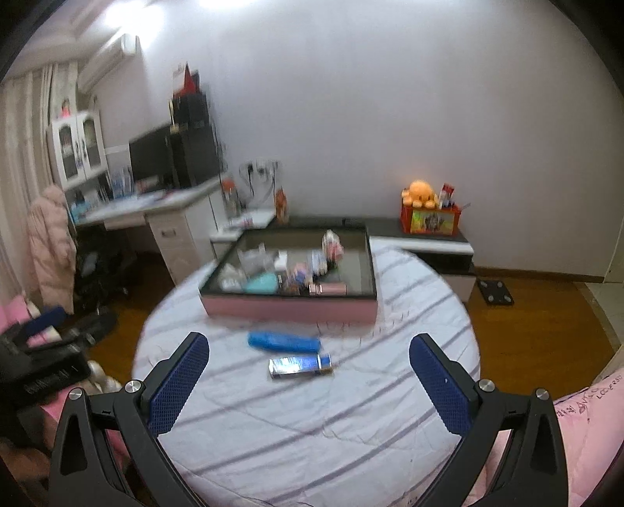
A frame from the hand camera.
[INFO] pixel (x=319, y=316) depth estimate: 35.0 centimetres
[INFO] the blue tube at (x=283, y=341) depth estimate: 31.9 centimetres
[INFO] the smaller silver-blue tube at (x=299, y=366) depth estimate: 28.9 centimetres
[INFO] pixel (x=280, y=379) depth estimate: 28.1 centimetres
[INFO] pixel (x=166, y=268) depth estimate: 192.4 centimetres
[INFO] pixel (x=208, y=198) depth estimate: 127.1 centimetres
